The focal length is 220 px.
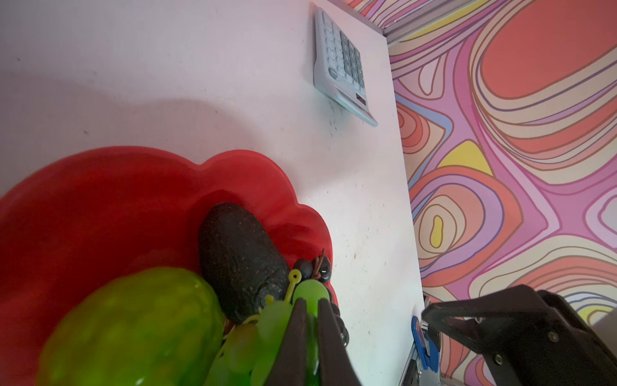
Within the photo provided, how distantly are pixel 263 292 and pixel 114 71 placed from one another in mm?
170

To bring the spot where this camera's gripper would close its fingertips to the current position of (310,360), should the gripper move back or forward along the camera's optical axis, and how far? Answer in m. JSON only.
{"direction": "back", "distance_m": 0.021}

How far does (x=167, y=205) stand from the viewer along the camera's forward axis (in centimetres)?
14.1

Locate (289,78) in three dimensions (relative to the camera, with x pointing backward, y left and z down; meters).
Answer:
(-0.264, 0.024, -0.128)

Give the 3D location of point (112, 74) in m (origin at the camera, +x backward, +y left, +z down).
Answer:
(-0.140, 0.128, -0.070)

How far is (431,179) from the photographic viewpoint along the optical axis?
59.3 cm

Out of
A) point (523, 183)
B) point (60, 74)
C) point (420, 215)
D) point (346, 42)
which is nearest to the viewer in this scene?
point (60, 74)

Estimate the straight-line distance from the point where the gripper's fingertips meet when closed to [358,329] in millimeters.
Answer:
311

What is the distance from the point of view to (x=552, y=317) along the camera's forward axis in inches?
5.82

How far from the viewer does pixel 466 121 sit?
0.516 metres

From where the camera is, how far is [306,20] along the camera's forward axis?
29.7cm

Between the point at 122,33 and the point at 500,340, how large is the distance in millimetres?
346

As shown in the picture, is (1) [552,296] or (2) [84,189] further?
(1) [552,296]

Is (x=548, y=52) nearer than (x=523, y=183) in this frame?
Yes

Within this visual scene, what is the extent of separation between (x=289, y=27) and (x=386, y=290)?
457mm

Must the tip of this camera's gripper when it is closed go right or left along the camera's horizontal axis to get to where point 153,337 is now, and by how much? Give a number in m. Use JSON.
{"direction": "left", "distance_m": 0.070}

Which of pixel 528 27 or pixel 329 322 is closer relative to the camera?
pixel 329 322

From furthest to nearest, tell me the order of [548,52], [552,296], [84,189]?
1. [548,52]
2. [552,296]
3. [84,189]

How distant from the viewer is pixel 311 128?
0.951 feet

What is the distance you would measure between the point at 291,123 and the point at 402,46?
0.484 meters

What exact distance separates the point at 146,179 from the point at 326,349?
120 mm

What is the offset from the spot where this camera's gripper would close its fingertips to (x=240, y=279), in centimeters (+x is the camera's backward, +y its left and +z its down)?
(-5.3, 4.7, 0.7)

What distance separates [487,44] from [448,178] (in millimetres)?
285

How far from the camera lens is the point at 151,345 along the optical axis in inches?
3.71

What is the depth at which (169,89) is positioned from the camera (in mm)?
165

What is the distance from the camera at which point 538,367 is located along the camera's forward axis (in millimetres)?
150

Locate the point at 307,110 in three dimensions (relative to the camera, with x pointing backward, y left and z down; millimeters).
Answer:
(-286, 1, -98)
